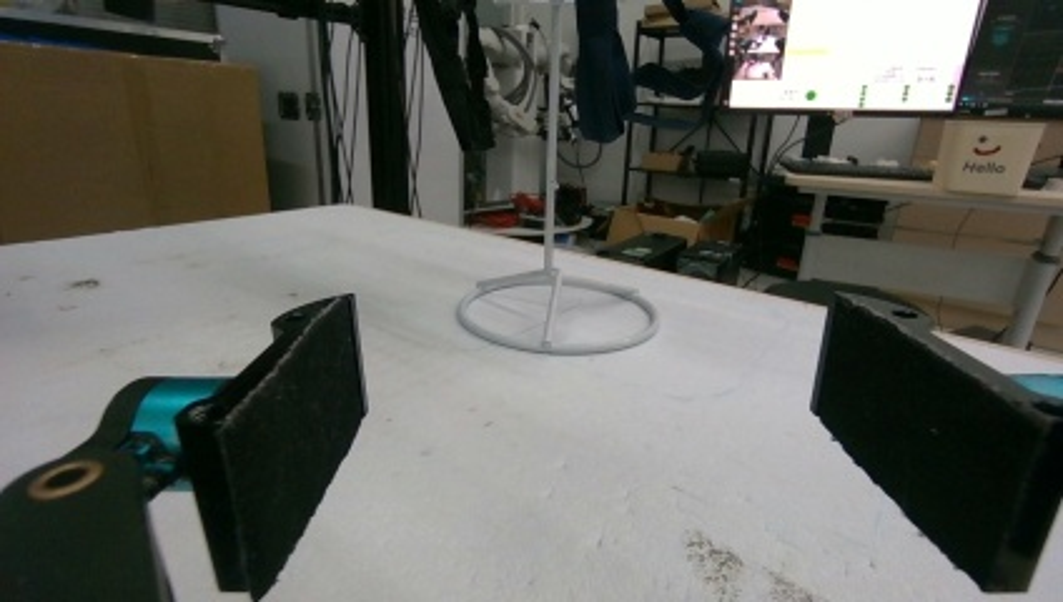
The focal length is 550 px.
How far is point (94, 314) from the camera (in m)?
0.349
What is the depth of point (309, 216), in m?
0.667
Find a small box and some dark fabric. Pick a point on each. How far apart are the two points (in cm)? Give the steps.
Small box: at (986, 149), depth ≈ 111.9 cm
Dark fabric: at (602, 68), depth ≈ 26.4 cm
Difference across the image ≈ 92.8 cm
Depth difference = 111.9 - 26.4 = 85.5 cm
Straight-line distance = √(difference across the image² + depth difference²) = √(92.8² + 85.5²) = 126.2 cm
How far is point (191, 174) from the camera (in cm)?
185.3
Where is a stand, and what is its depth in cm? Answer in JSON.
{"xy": [610, 344], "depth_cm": 32.6}
